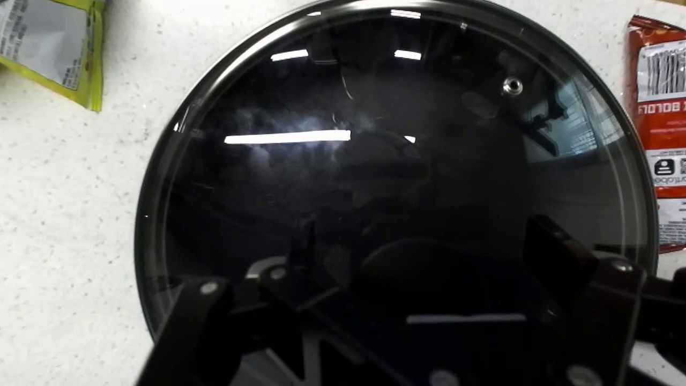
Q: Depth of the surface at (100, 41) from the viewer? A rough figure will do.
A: 25 centimetres
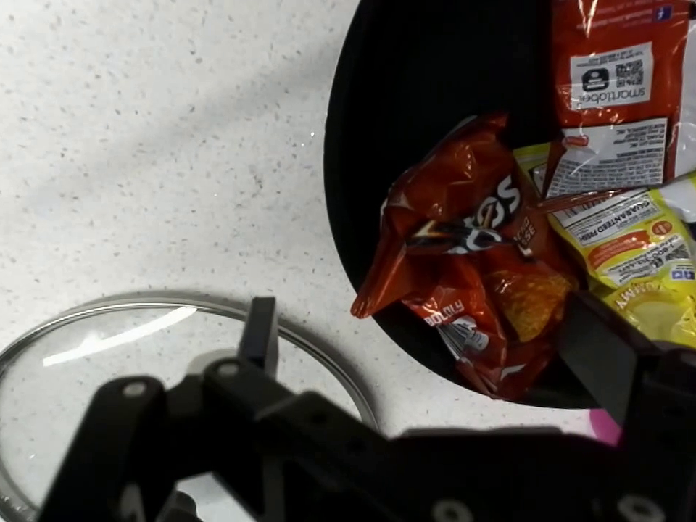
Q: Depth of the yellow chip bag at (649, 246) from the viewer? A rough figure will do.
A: 26 centimetres
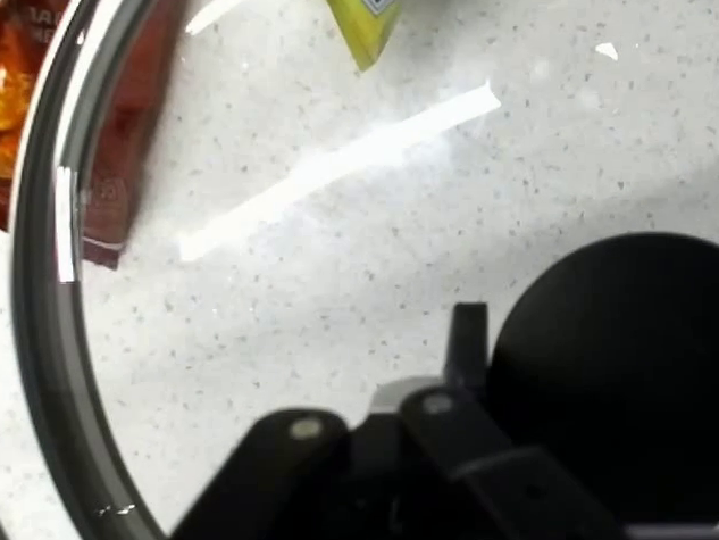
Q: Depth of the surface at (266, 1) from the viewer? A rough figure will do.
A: 31 centimetres
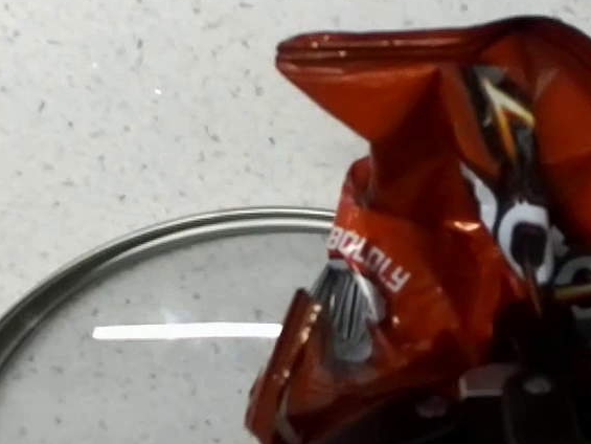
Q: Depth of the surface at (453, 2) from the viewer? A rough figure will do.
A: 24 centimetres
